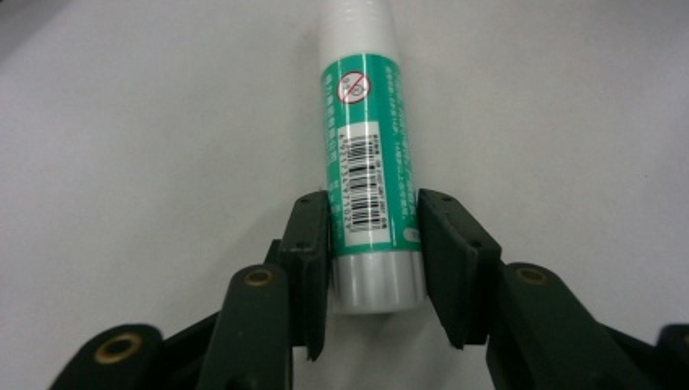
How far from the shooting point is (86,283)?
0.11 m

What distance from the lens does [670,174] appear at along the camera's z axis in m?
0.12

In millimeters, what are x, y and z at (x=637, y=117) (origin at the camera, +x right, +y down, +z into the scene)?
(104, -27, 123)

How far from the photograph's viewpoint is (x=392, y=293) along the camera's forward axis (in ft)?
0.26

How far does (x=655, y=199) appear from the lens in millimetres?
115

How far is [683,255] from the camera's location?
0.358 feet

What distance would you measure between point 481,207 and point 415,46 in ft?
0.21

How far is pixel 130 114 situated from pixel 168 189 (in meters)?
0.03

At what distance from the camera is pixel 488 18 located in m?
0.14

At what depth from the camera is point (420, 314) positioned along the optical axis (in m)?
0.10

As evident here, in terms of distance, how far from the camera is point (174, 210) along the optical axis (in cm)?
11.4

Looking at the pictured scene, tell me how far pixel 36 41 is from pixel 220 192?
0.10 m

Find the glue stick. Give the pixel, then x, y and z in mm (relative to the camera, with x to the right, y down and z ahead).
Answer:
(369,163), at (7, -8, 92)

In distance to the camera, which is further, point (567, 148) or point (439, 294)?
point (567, 148)

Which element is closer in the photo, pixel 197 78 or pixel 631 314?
pixel 631 314

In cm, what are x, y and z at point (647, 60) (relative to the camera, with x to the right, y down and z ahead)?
(11.3, -5.0, 13.0)

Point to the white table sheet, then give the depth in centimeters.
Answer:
(122, 147), 12.1 centimeters

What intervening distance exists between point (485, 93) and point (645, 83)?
0.195ft
